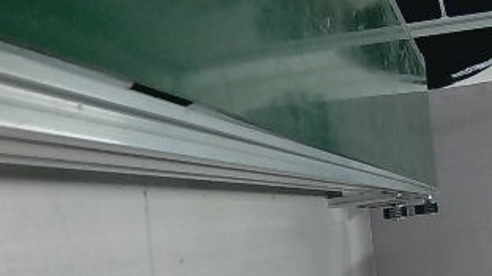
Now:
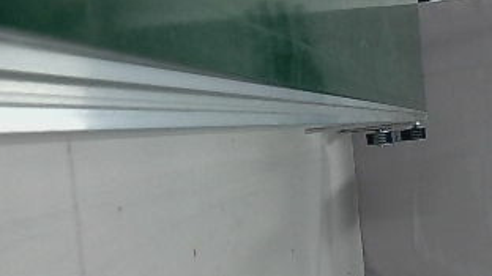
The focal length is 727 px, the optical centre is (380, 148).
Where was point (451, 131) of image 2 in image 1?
[462, 207]
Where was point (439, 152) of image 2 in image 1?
[451, 227]
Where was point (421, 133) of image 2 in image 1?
[434, 207]
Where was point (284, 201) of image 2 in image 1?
[310, 268]
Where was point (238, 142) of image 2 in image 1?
[272, 213]
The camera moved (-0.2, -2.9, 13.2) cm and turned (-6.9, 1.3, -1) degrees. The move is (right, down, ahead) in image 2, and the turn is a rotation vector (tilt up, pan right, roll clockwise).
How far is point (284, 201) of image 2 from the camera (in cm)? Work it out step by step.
Same point in image 1: (310, 268)
Lens distortion: small
Corrected for the turn = (310, 268) rotated by (6.9, -1.3, 1) degrees = (293, 178)
Disparity in y = 178 − 201 = -23 px
Pixels from centre = 178 − 148 = 30 px
Depth = (focal length × move down − pixels from centre × move ahead) / disparity = (727 × (-2.9) − 30 × 13.2) / (-23) = (-2108.3 − 396) / (-23) = -2504.3 / (-23) = 108.9 cm
